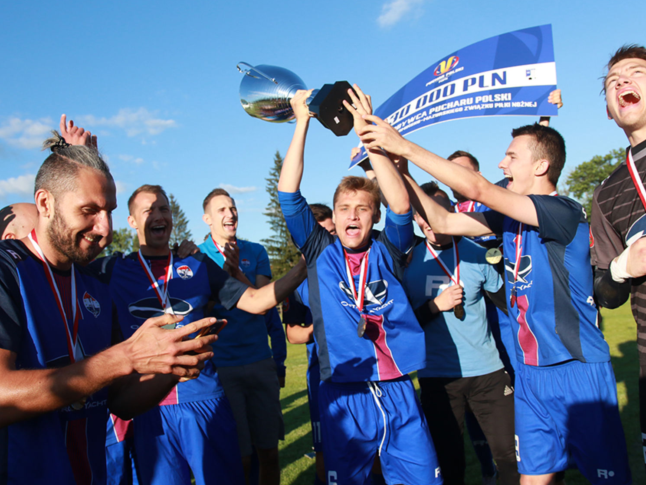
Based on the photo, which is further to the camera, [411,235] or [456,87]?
[456,87]

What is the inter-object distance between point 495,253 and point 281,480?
13.5 ft

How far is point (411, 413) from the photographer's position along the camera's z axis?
3422 millimetres

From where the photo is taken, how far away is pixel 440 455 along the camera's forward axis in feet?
13.7

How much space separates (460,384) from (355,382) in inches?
52.0

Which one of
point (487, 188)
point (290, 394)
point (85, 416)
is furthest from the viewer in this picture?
point (290, 394)

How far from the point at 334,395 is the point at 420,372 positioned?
4.27 ft

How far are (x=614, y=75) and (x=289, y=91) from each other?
229cm

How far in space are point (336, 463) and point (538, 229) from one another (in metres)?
2.26

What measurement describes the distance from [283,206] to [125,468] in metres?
2.81

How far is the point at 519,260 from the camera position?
3.79 metres

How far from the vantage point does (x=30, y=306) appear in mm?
2240

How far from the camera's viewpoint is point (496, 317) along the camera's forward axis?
5232mm

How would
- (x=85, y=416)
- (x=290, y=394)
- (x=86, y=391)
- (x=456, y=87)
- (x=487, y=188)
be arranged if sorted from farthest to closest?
(x=290, y=394), (x=456, y=87), (x=487, y=188), (x=85, y=416), (x=86, y=391)

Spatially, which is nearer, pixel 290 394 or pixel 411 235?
pixel 411 235

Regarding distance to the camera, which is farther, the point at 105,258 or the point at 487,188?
the point at 105,258

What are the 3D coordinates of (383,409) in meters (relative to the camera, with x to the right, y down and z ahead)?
(0.43, 1.19, 3.41)

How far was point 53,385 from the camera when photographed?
1930mm

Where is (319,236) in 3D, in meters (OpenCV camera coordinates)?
(-0.03, -0.05, 3.77)

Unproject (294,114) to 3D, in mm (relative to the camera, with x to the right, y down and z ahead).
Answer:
(-220, -995, 3708)

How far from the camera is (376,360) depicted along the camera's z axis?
3.46 metres

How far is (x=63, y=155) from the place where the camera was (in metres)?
2.55

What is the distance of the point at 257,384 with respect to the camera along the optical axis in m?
5.15
